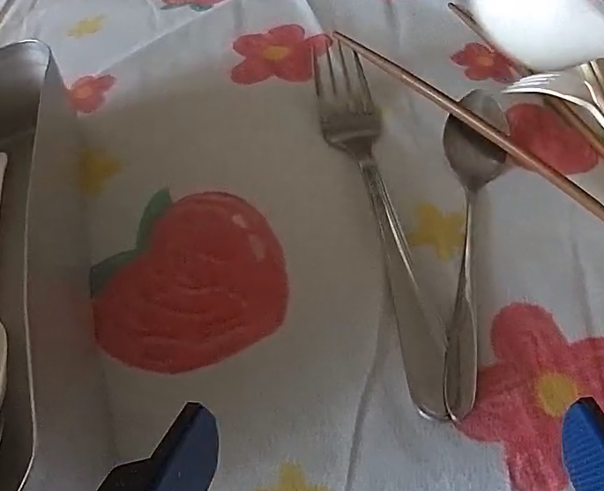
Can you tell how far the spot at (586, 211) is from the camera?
205 mm
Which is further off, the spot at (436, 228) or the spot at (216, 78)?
the spot at (216, 78)
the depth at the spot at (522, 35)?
164 mm
